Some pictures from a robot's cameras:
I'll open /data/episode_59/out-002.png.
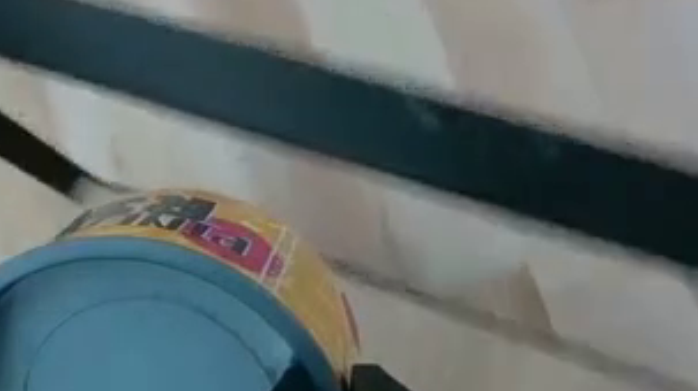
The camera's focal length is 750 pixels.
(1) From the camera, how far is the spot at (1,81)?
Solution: 31.1 cm.
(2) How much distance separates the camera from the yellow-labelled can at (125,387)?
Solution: 10.8 cm.
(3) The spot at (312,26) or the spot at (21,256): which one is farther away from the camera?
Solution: The spot at (312,26).
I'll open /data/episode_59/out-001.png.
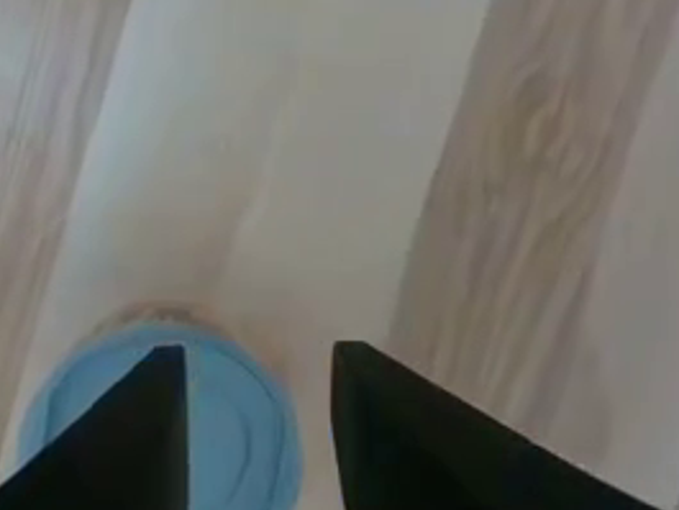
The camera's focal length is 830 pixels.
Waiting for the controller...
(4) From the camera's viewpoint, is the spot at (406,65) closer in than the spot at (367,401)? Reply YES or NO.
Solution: NO.
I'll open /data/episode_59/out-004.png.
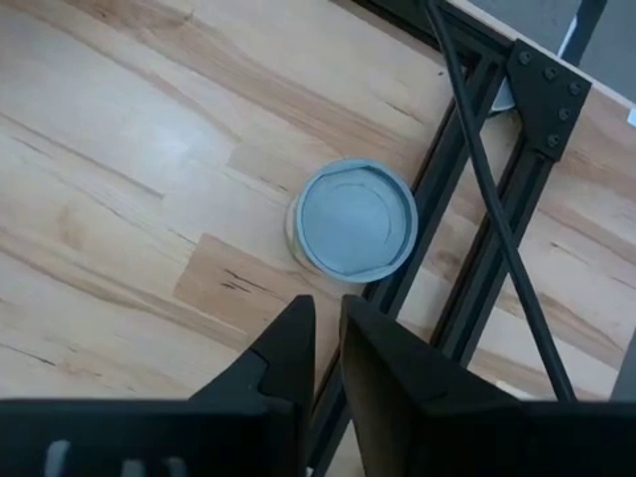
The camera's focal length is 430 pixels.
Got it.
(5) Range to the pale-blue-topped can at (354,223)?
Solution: 22.8 cm.
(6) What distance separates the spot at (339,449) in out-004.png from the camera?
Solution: 26.2 cm.
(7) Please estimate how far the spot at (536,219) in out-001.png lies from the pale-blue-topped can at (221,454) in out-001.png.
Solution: 10.2 cm.
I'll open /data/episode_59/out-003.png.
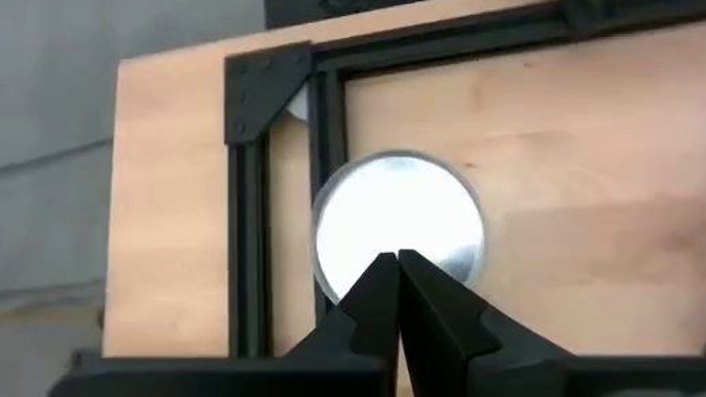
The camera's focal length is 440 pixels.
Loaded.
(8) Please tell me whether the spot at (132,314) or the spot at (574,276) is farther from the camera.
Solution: The spot at (132,314).
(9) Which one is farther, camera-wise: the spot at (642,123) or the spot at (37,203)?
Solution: The spot at (37,203).
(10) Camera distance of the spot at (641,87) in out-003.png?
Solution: 24.1 cm.
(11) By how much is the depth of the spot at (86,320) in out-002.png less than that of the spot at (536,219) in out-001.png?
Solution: 12.2 cm.
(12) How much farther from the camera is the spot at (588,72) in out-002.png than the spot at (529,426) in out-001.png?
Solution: 4.0 cm.
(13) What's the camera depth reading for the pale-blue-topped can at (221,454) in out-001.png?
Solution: 19.8 cm.
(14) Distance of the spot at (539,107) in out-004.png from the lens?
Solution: 28.5 cm.
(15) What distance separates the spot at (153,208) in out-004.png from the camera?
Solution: 25.4 cm.
